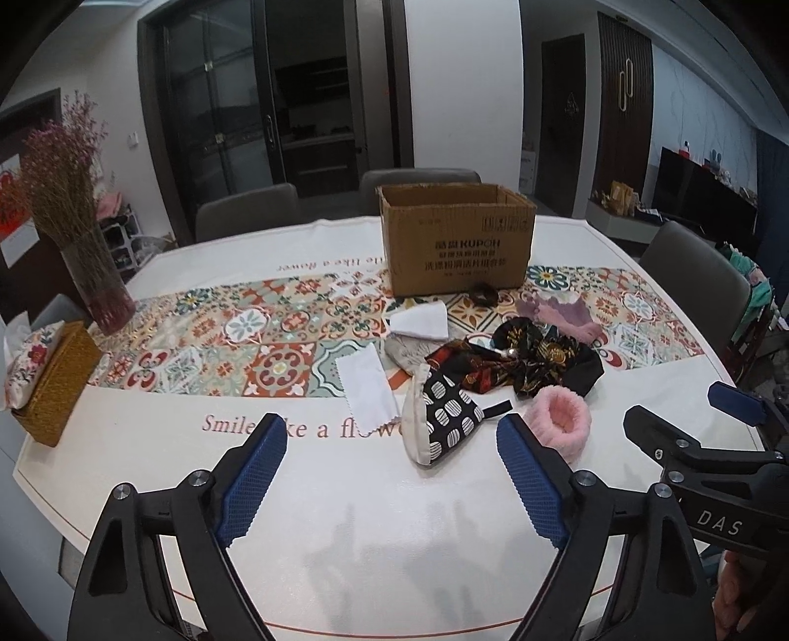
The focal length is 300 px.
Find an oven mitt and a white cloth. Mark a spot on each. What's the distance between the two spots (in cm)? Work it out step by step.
Oven mitt: at (439, 414), depth: about 27.8 cm
White cloth: at (368, 392), depth: about 35.5 cm
Gap across the image: about 7.3 cm
Depth gap = 35.5 - 27.8 = 7.7 cm
Total distance = sqrt(gap across the image^2 + depth gap^2) = sqrt(7.3^2 + 7.7^2) = 10.6 cm
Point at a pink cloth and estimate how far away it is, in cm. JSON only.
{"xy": [571, 319], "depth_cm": 42.5}
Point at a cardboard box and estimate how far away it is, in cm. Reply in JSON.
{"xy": [453, 236], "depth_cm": 41.9}
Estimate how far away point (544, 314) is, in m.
0.410
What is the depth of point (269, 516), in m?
0.245
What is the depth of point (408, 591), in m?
0.190
